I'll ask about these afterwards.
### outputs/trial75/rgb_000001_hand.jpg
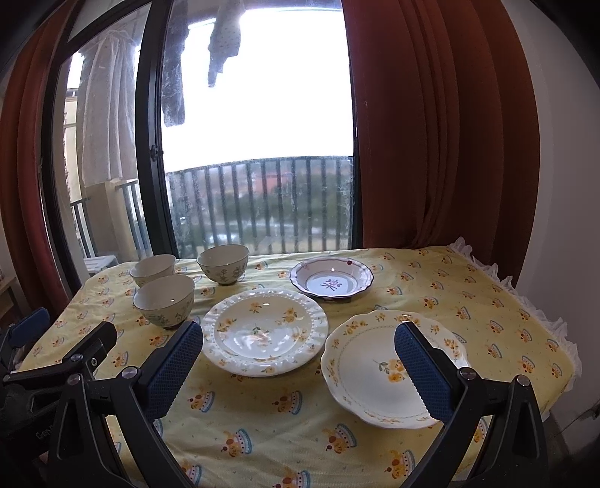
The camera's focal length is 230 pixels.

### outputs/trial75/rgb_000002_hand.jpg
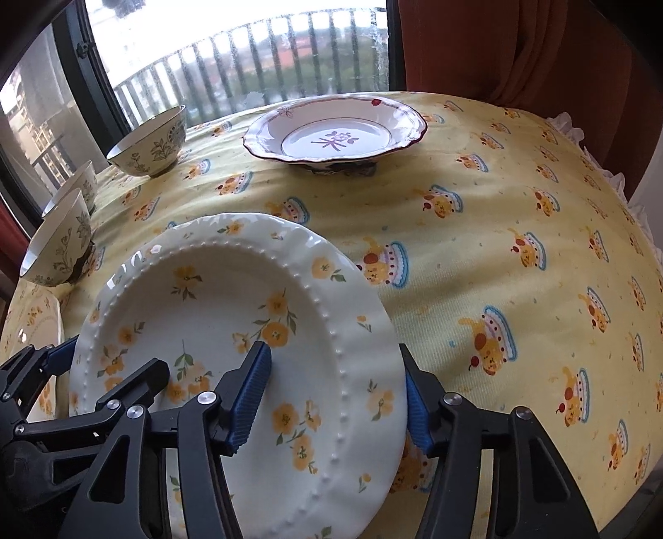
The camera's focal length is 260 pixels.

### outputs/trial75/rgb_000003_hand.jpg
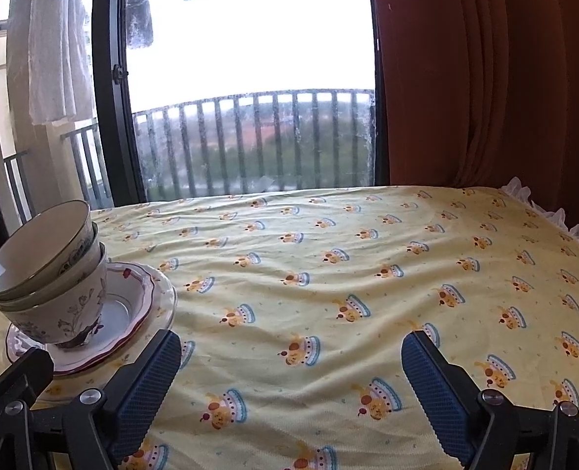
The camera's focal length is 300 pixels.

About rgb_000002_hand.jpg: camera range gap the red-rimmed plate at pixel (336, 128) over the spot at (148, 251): 11.6 cm
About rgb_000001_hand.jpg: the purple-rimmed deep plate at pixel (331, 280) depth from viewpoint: 51.0 cm
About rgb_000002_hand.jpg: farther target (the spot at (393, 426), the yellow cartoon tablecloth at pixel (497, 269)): The yellow cartoon tablecloth at pixel (497, 269)
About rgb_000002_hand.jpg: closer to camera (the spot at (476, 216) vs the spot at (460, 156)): The spot at (476, 216)
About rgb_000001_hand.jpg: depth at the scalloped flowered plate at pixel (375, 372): 27.9 cm
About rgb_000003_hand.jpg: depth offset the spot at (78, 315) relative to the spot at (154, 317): -4.0 cm
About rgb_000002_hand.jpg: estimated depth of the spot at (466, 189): 17.6 cm
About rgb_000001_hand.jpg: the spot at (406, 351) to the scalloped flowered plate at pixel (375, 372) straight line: 22.7 cm
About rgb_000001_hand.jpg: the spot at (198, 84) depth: 59.3 cm
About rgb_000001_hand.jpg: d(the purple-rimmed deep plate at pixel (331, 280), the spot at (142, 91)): 89.7 cm
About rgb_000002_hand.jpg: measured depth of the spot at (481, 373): 10.8 cm
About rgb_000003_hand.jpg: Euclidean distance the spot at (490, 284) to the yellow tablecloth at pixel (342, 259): 19.7 cm
